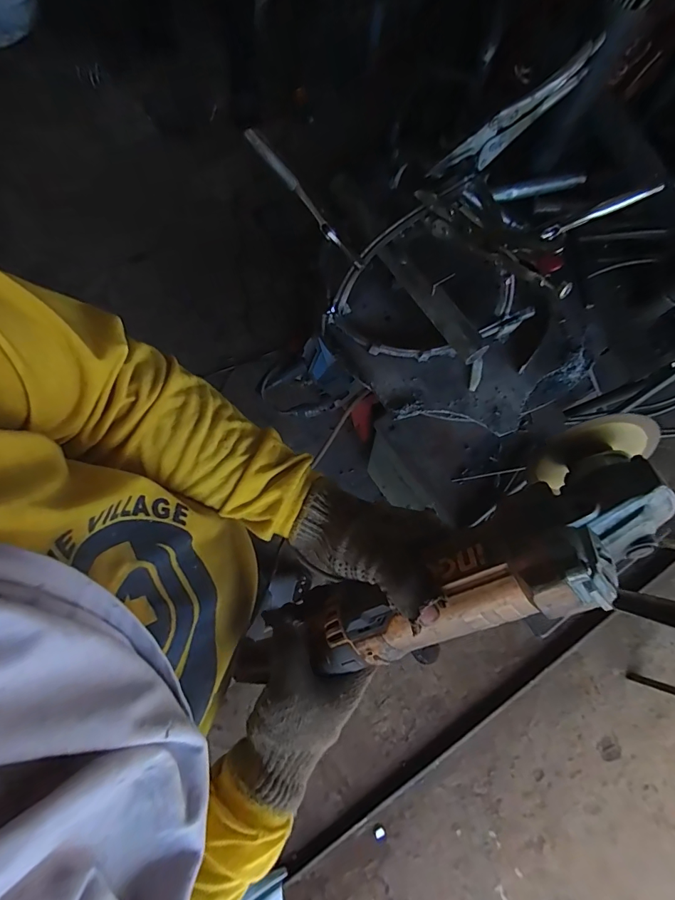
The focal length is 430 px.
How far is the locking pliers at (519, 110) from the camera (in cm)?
45.2
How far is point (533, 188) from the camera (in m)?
0.591
